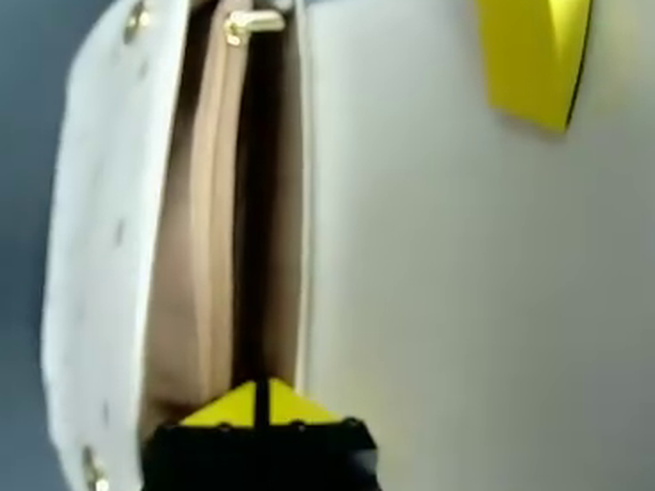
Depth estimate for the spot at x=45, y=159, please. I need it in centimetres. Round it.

Maybe 16 cm.

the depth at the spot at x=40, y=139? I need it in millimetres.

I'd say 154 mm.

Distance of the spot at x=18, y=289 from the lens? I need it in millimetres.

Approximately 144 mm.

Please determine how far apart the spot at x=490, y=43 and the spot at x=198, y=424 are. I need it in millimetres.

Estimated: 101 mm.

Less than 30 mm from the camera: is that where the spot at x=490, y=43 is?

no

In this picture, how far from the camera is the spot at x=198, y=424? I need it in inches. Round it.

Around 3 in.

